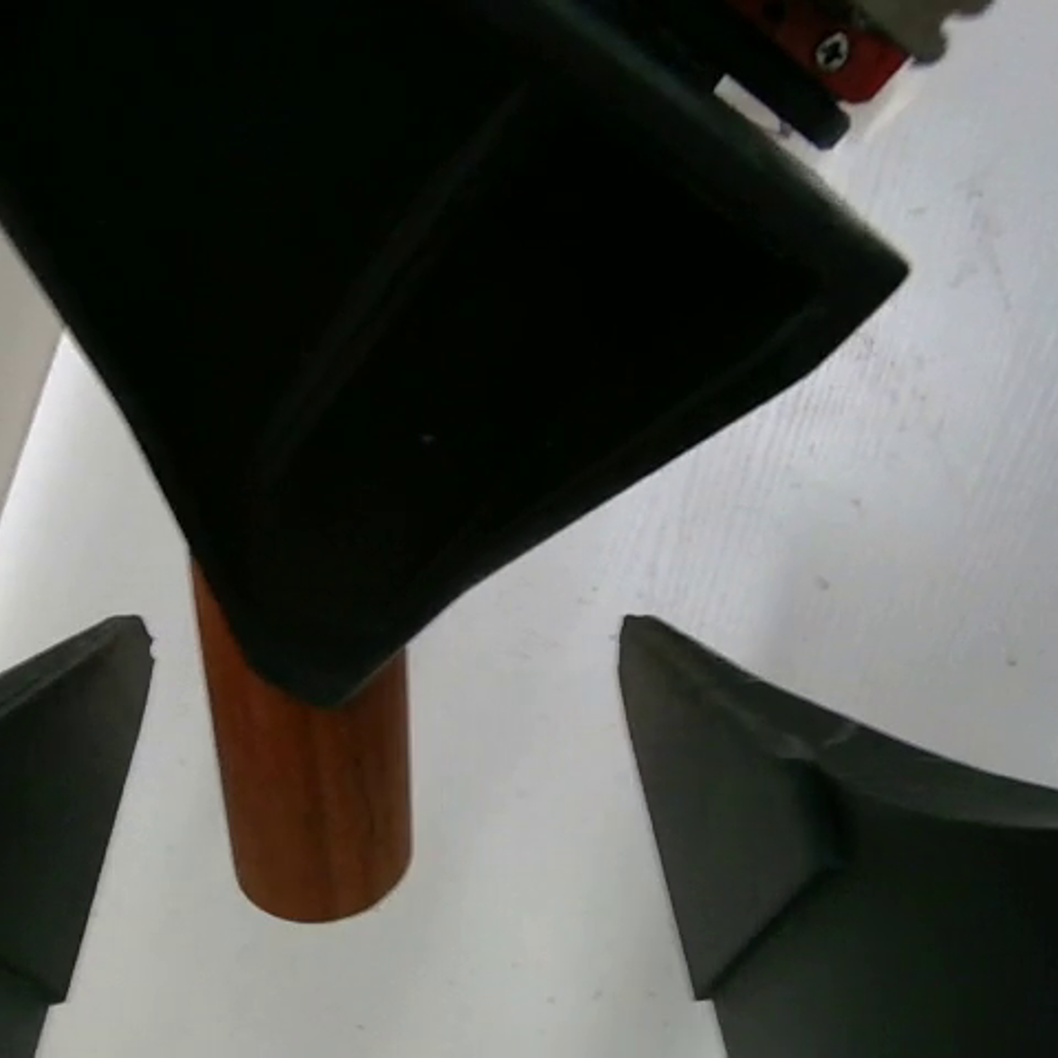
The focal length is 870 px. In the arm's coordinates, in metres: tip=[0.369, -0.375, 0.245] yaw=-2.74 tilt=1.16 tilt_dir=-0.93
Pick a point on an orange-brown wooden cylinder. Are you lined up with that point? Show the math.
Orange-brown wooden cylinder: at (314, 781)
Going straight down, the gripper lands at: (664, 683)
Offset right in the picture: about 0.003 m
Offset up in the picture: about -0.023 m
Picture right, in the arm's axes = (cos(yaw), sin(yaw)) = (cos(-2.74), sin(-2.74)) = (-0.920, -0.391)
Picture up, in the arm's axes = (-sin(yaw), cos(yaw)) = (0.391, -0.920)
Move = offset right * picture right + offset up * picture up = 0.003 * (-0.920, -0.391) + (-0.023) * (0.391, -0.920) = (-0.012, 0.020) m
Goal = tip + move = (0.369, -0.375) + (-0.012, 0.020) = (0.357, -0.355) m
Length of the move = sqrt((-0.012)^2 + 0.020^2) = 0.023 m
Lined up (within 0.02 m)? 0.023 >= 0.02, so no
